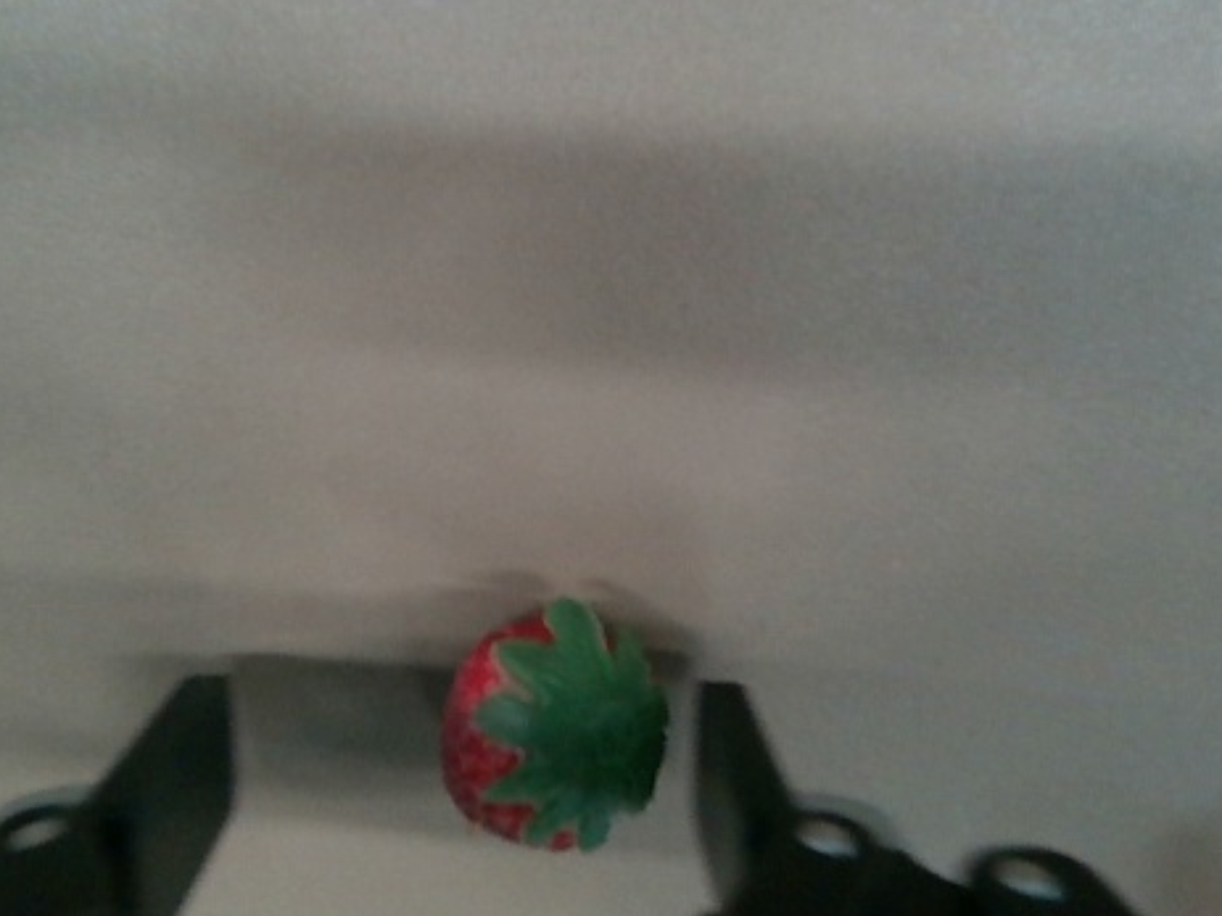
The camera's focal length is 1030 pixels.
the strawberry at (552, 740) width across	3.1 centimetres
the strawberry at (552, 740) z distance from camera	13.8 centimetres
